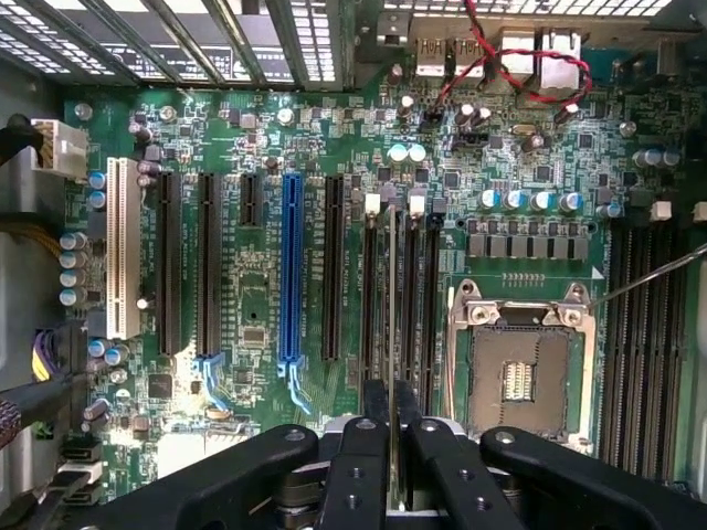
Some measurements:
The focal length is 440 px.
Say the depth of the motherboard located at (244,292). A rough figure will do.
22 centimetres
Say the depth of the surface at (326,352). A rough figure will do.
21 centimetres
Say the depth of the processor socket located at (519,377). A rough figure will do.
22 centimetres
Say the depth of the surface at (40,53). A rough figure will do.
18 centimetres
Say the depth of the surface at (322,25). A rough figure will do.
15 centimetres
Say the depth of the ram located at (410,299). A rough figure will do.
21 centimetres
